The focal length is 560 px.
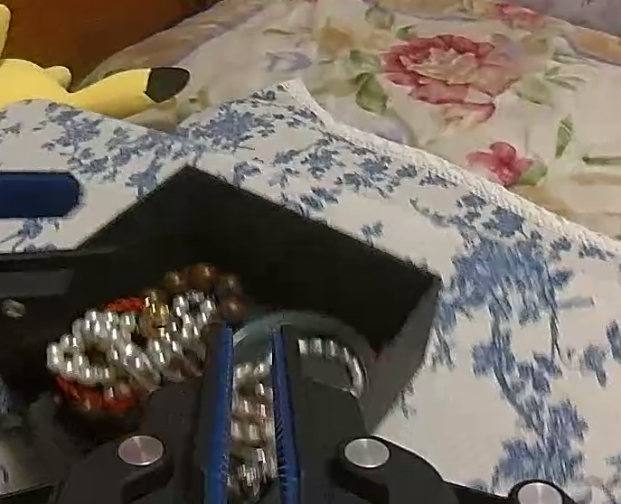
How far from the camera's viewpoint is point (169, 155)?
13.78 inches

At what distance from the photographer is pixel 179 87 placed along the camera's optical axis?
2.326 feet

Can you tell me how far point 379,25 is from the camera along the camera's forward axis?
3.674ft

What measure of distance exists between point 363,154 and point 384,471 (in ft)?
2.237

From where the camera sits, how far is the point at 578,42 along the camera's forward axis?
103.1cm

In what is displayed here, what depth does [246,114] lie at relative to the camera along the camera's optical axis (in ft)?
2.441

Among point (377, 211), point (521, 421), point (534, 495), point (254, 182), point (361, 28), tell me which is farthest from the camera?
point (361, 28)

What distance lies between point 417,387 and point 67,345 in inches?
5.78

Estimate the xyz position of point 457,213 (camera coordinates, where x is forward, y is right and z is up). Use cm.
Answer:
(66.5, 18.0, 4.5)

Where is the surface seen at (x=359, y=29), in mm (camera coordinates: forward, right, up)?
(1101, 109, 463)

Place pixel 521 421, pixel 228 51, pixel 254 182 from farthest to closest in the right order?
pixel 228 51 → pixel 254 182 → pixel 521 421

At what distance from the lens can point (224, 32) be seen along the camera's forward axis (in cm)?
103.7

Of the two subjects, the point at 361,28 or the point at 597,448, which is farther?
the point at 361,28

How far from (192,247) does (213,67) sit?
74.8 cm

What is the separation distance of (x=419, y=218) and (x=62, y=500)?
25.3 centimetres

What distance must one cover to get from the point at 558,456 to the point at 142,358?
17.0cm

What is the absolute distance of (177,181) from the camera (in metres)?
0.243

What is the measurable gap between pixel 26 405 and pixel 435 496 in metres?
0.204

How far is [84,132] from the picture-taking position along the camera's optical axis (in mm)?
381

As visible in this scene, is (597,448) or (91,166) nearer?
(597,448)

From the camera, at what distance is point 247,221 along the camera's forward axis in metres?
0.238

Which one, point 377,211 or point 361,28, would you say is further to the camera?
point 361,28

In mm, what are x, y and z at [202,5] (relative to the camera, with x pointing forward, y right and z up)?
(1286, -265, 618)
